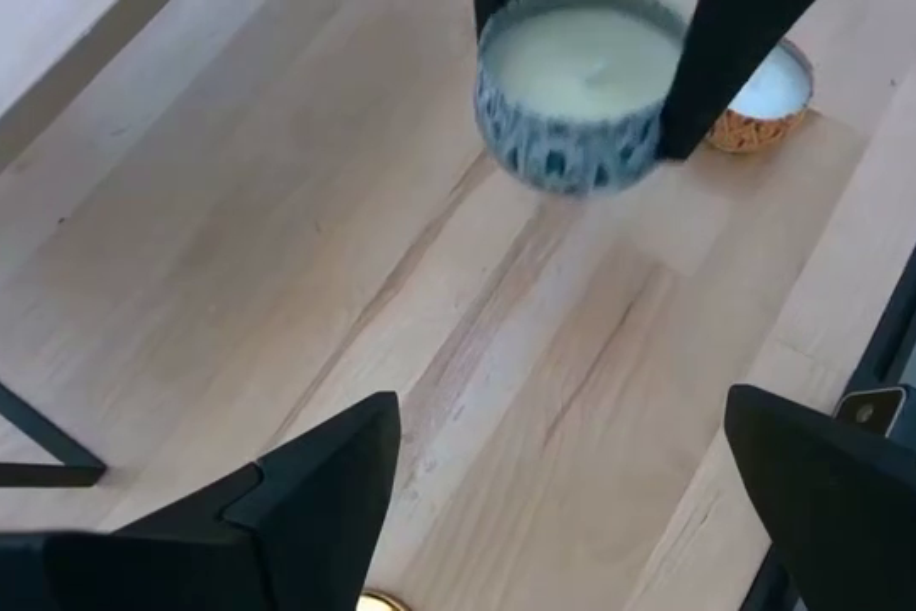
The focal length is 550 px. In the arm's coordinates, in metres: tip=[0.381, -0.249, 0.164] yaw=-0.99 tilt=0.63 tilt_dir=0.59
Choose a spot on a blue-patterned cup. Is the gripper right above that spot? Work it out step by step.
Blue-patterned cup: at (580, 158)
Spot straight below the gripper: (531, 444)
Error right in the image ≈ 0.008 m
Error up in the image ≈ 0.064 m
Image right, in the arm's axes = (cos(yaw), sin(yaw)) = (cos(-0.99), sin(-0.99)) = (0.549, -0.836)
Image up, in the arm's axes = (-sin(yaw), cos(yaw)) = (0.836, 0.549)
Move = error right * image right + error up * image up = 0.008 * (0.549, -0.836) + 0.064 * (0.836, 0.549) = (0.058, 0.028) m
Goal = tip + move = (0.381, -0.249) + (0.058, 0.028) = (0.439, -0.221) m
Distance to move = sqrt(0.058^2 + 0.028^2) = 0.064 m
Lined up (within 0.02 m)? 0.064 >= 0.02, so no
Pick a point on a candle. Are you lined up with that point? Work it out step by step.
Candle: at (580, 61)
Spot straight below the gripper: (531, 444)
Error right in the image ≈ 0.010 m
Error up in the image ≈ 0.099 m
Image right, in the arm's axes = (cos(yaw), sin(yaw)) = (cos(-0.99), sin(-0.99)) = (0.549, -0.836)
Image up, in the arm's axes = (-sin(yaw), cos(yaw)) = (0.836, 0.549)
Move = error right * image right + error up * image up = 0.010 * (0.549, -0.836) + 0.099 * (0.836, 0.549) = (0.088, 0.046) m
Goal = tip + move = (0.381, -0.249) + (0.088, 0.046) = (0.469, -0.203) m
Distance to move = sqrt(0.088^2 + 0.046^2) = 0.099 m
Lined up (within 0.02 m)? 0.099 >= 0.02, so no
